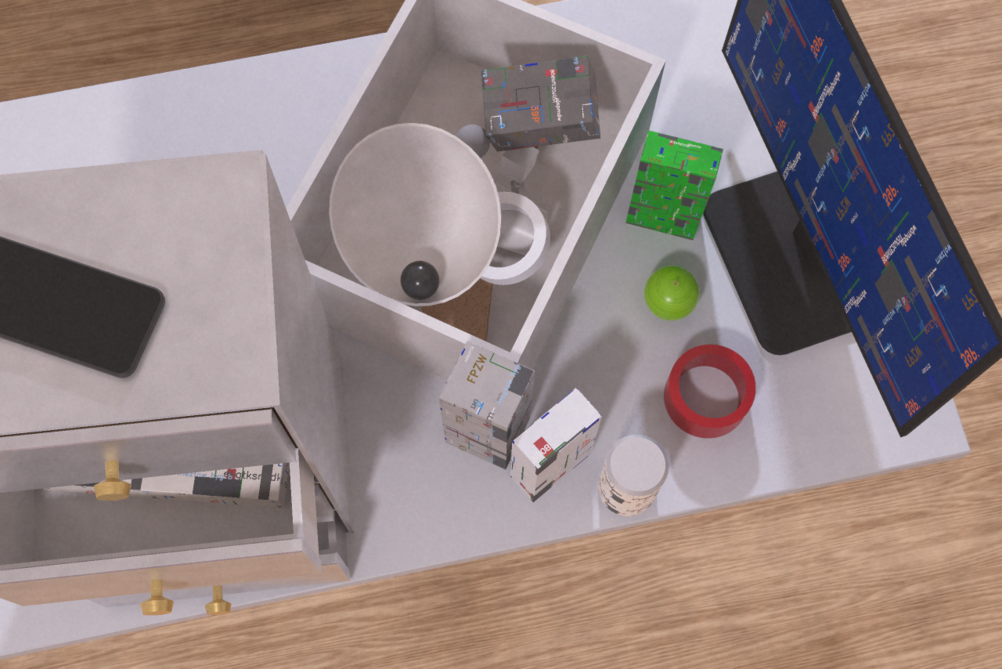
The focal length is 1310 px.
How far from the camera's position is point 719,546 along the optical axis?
2212 mm

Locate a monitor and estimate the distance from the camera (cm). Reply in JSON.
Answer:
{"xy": [846, 216], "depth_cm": 137.8}

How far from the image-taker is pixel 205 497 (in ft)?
3.878

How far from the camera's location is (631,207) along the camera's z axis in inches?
60.82

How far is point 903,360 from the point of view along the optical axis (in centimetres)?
135.5

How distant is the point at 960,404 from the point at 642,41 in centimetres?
101.2

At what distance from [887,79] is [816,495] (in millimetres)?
830

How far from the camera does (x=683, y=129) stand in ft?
5.357

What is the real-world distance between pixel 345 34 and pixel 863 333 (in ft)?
4.643

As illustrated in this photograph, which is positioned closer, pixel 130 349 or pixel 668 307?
pixel 130 349

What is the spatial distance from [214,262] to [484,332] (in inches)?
21.69

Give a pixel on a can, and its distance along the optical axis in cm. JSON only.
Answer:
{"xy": [632, 475], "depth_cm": 136.8}

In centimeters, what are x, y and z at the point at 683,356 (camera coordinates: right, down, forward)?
(20.7, 2.5, 148.7)

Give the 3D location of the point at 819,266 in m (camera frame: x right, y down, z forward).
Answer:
(0.379, -0.080, 1.550)

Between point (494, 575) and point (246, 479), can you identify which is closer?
point (246, 479)

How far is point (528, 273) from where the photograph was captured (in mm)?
1470

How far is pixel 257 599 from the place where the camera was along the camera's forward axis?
1446mm

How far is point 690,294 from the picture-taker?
150.5cm

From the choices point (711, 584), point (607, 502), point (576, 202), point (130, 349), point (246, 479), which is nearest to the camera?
point (130, 349)
